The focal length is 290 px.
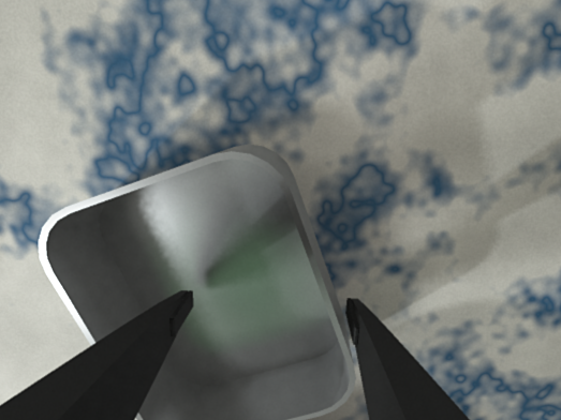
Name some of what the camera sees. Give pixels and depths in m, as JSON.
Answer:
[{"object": "tray", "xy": [239, 283], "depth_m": 0.132}]

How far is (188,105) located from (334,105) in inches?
2.21

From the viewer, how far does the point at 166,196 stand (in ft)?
0.403

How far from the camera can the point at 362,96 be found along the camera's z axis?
10.9 cm

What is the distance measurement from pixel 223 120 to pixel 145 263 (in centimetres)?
7.0

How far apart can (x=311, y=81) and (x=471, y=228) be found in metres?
0.090

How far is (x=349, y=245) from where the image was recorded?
126mm

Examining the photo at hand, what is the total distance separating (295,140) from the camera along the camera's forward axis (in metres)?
0.115

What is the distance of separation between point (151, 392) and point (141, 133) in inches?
4.26

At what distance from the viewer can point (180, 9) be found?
4.13 inches

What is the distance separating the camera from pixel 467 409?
0.484ft

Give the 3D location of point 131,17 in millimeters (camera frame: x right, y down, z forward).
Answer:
(-54, -70, 107)

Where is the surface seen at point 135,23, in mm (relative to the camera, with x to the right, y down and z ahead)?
(-52, -68, 107)

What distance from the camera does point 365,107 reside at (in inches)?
4.32

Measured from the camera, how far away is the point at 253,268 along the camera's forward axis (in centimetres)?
12.9
